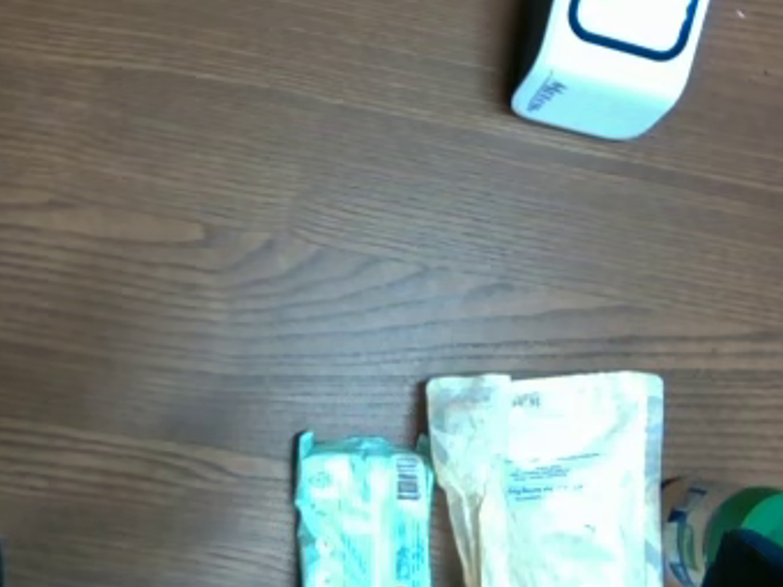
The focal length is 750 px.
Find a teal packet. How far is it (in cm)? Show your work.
Position in the image: (367, 479)
Endpoints: (300, 554), (427, 554)
Size in pixels = 427 - 300 = 127 px
Physical size ≈ 6.7 cm
Depth = focal length * physical size / size in pixels = 750 * 6.7 / 127 = 39.6 cm
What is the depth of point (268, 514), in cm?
41.3
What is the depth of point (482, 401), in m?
0.417
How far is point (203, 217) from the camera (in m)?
0.431
